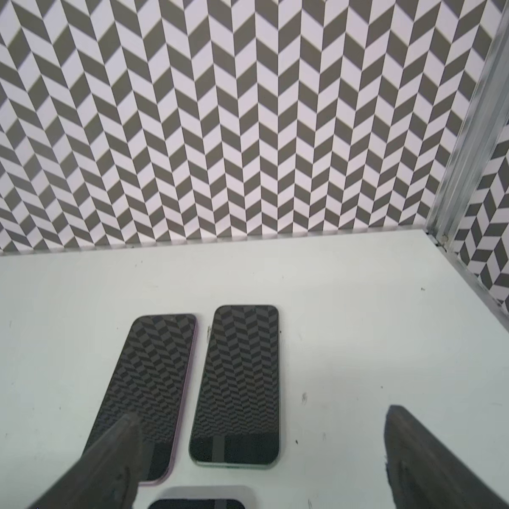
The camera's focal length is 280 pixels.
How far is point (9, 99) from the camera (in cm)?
33.3
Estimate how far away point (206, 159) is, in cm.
38.2
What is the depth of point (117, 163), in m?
0.381
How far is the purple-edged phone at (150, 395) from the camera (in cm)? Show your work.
Real size ≈ 7.2 cm
Edge pixels: (107, 387), (182, 401)
Size in pixels = √((182 − 107)² + (401 − 387)²) = 76 px
Distance from the camera = focal length × real size ÷ size in pixels = 280 × 7.2 ÷ 76 = 26.5 cm
